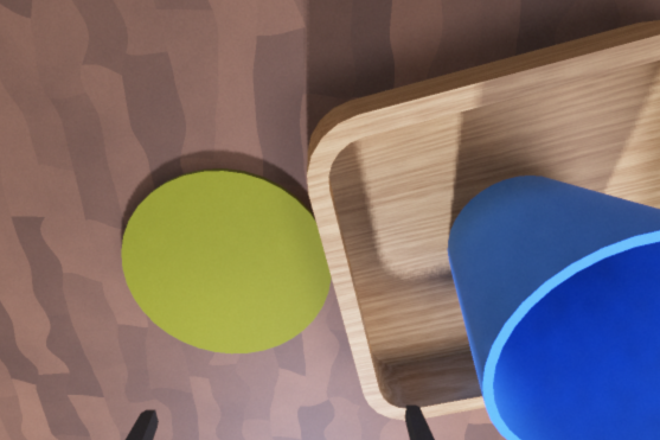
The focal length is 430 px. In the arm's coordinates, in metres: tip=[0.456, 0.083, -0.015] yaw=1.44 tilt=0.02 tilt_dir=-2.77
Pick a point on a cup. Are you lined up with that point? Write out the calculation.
Cup: pixel (584, 333)
Where the gripper would land: (291, 282)
Gap right in the picture ~ 0.124 m
Gap up in the picture ~ -0.006 m
Picture right, in the arm's axes = (cos(yaw), sin(yaw)) = (cos(1.44), sin(1.44)) = (0.130, 0.991)
Picture up, in the arm's axes = (-sin(yaw), cos(yaw)) = (-0.991, 0.130)
Move = gap right * picture right + gap up * picture up = 0.124 * (0.130, 0.991) + (-0.006) * (-0.991, 0.130) = (0.022, 0.122) m
Target = tip + move = (0.456, 0.083) + (0.022, 0.122) = (0.478, 0.205) m
Length of the move = sqrt(0.022**2 + 0.122**2) = 0.124 m
Lined up (within 0.02 m)? 0.124 >= 0.02, so no
